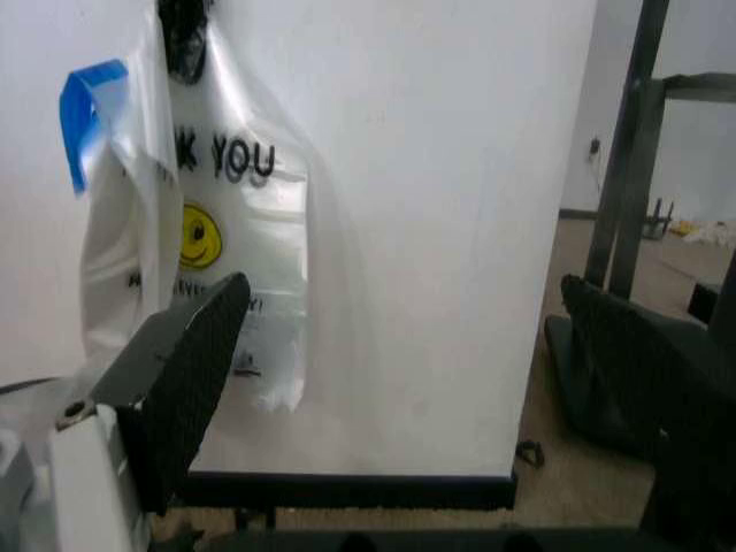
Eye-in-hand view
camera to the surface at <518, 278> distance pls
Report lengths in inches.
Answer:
22.1
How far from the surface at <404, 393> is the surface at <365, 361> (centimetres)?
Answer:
7.8
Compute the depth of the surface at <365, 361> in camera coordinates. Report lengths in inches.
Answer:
22.8
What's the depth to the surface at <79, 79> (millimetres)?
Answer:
379
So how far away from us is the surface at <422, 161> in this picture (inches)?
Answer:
20.1
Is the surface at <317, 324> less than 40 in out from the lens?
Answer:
yes
